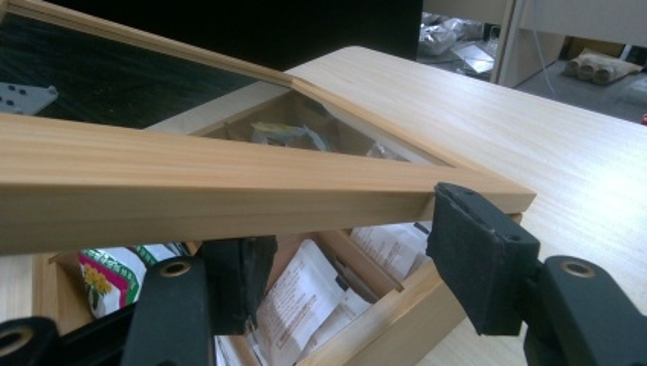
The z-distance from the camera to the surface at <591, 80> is 5.3 ft.
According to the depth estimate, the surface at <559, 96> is 5.1 ft from the camera.
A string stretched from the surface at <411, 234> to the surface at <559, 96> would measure 5.8 ft.
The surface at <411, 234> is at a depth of 0.6 ft.
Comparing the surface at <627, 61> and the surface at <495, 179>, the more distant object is the surface at <627, 61>.
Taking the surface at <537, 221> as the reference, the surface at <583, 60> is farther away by 4.5 ft.
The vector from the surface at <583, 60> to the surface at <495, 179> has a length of 6.6 ft.
